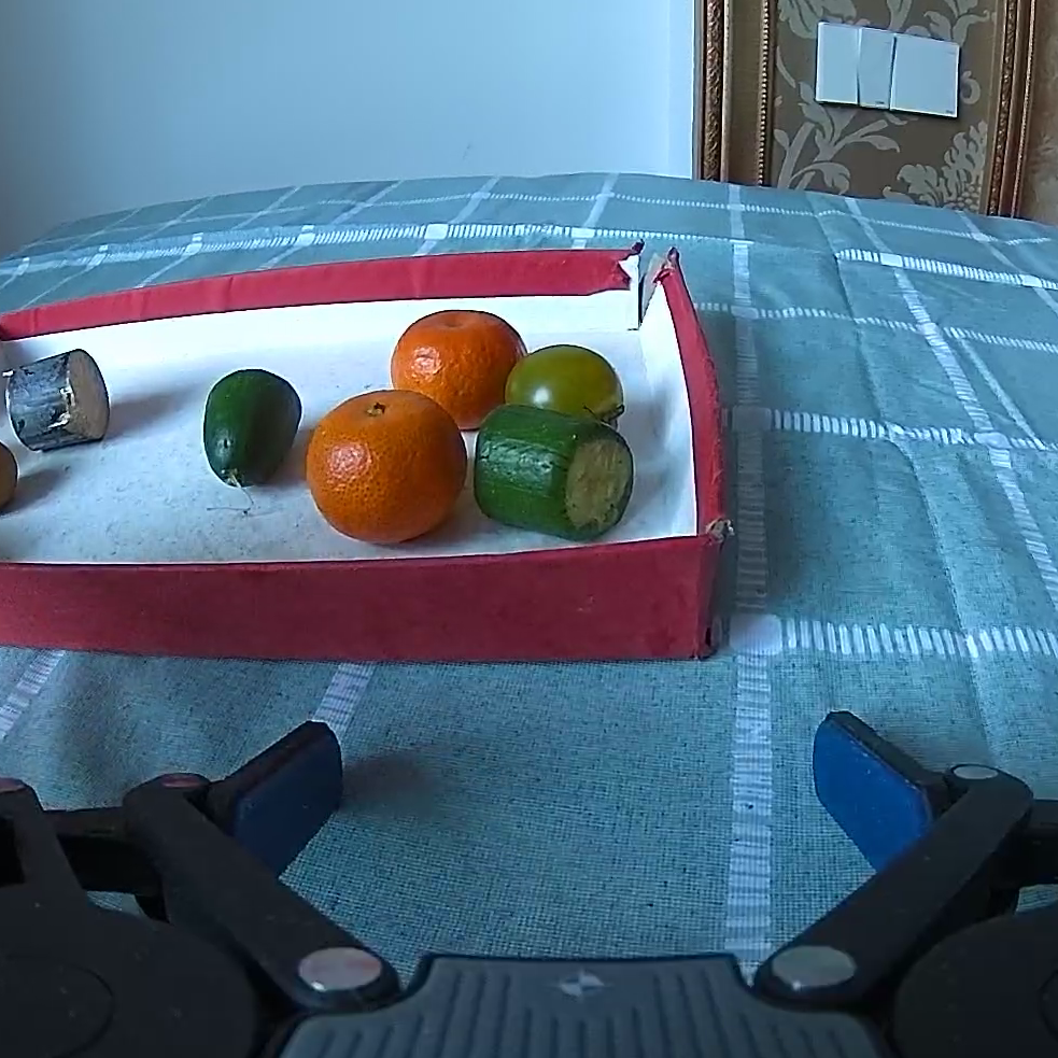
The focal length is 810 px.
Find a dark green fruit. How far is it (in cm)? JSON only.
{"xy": [254, 407], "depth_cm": 22.5}
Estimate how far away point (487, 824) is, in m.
0.143
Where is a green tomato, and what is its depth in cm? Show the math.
Position in the image: (553, 378)
Edges: (513, 368), (622, 390)
Size in the image = sqrt((622 - 513)^2 + (390 - 368)^2) = 111 px
True size ≈ 3.3 cm
Distance = focal length * true size / size in the image = 810 * 3.3 / 111 = 24.1 cm
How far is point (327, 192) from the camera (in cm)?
56.6
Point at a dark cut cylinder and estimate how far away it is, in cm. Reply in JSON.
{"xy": [57, 397], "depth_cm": 23.4}
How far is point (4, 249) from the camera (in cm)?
73.8
